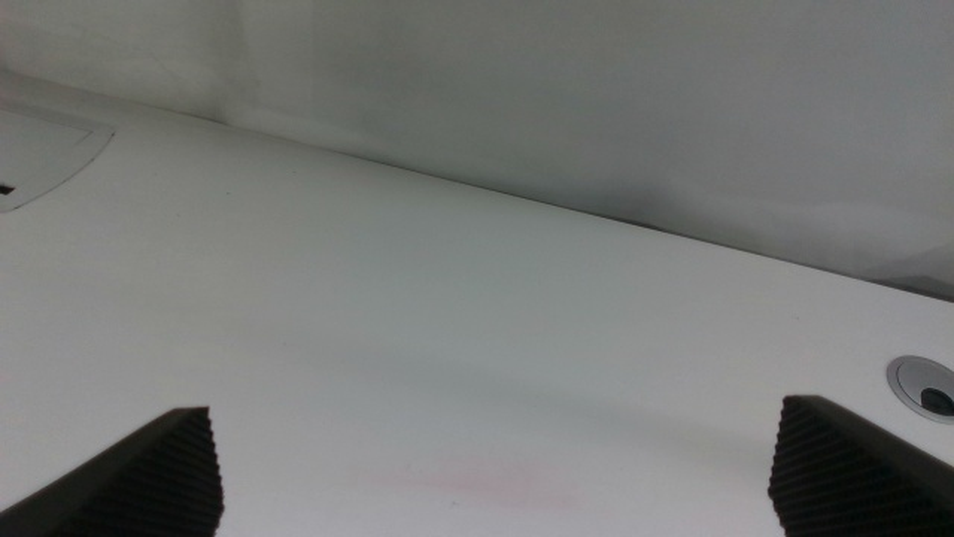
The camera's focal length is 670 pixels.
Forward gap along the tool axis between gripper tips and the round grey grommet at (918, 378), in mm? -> About 299 mm.
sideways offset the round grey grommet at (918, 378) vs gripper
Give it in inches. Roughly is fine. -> Best guess: 11 in to the right.
